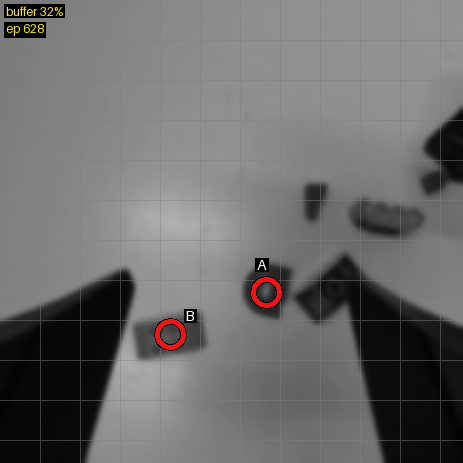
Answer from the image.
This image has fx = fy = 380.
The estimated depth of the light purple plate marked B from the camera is 32.7 centimeters.
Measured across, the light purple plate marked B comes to 3.3 centimeters.
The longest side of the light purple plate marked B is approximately 6.1 centimeters.
